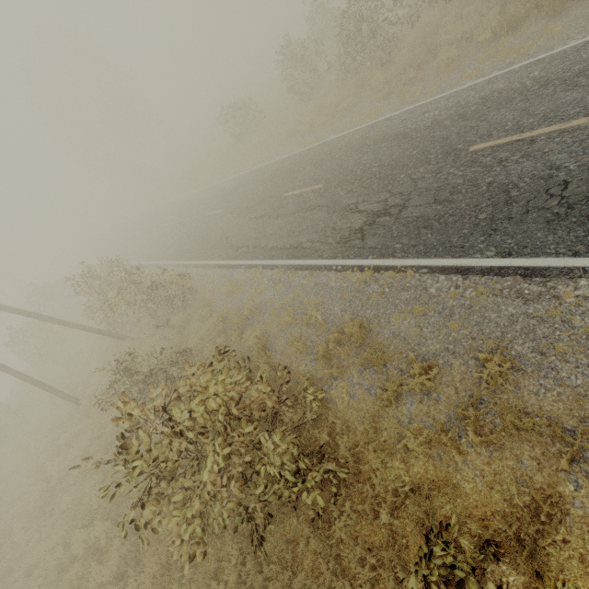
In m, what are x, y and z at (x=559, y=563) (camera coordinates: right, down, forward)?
(3.13, 3.18, 3.48)

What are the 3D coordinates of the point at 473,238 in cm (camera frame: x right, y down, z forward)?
(387, -120, 636)

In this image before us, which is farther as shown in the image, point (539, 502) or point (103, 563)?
point (103, 563)

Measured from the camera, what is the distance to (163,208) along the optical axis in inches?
1089

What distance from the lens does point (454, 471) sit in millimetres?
4641

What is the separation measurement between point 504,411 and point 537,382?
0.67 metres

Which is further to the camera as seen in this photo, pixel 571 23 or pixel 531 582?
pixel 571 23

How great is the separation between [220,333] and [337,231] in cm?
536

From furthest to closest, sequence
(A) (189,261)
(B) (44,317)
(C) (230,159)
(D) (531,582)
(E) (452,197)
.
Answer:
(C) (230,159) > (A) (189,261) > (B) (44,317) > (E) (452,197) > (D) (531,582)

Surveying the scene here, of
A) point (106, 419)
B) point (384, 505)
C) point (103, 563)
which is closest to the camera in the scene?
point (384, 505)

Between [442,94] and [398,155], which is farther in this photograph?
[442,94]

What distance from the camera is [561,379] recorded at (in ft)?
14.4

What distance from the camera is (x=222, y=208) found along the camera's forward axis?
17.2 meters

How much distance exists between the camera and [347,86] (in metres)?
15.9

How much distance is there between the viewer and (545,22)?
9.37 meters

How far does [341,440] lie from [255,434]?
5.45ft

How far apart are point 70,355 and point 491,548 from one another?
23.6 meters

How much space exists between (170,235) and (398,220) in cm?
1730

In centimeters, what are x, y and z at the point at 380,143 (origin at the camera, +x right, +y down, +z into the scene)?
(314, -552, 1074)

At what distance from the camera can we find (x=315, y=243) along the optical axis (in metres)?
9.77

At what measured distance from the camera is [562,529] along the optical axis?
3.71 m

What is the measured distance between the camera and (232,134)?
73.8 ft

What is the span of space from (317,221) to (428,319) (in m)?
5.57
